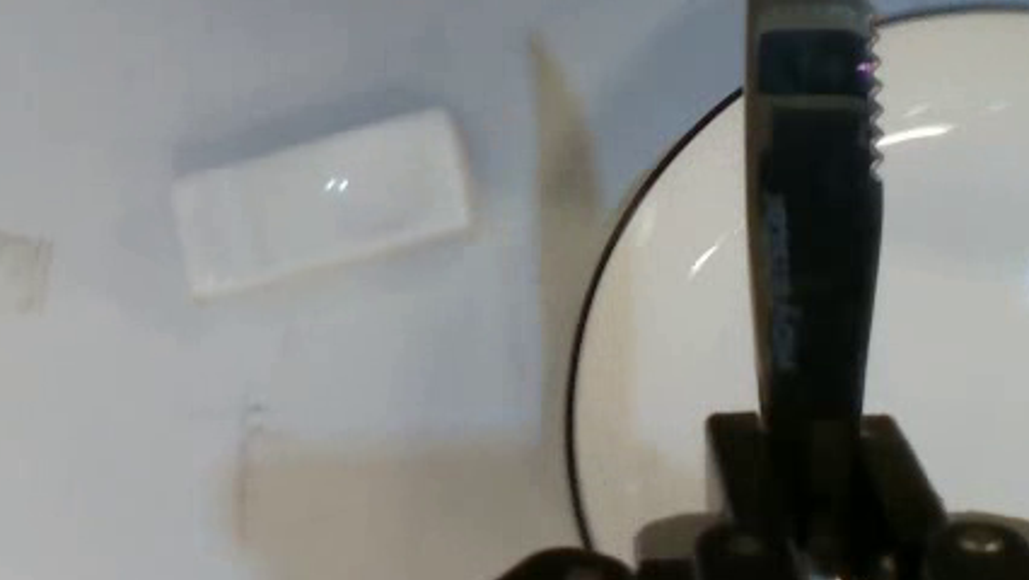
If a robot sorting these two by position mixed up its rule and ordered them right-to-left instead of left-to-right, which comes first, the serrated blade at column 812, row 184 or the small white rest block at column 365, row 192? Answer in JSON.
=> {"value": "the serrated blade"}
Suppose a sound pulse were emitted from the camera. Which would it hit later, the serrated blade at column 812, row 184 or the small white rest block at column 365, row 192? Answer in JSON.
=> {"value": "the small white rest block"}
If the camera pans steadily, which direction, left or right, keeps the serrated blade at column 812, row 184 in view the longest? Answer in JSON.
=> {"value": "right"}
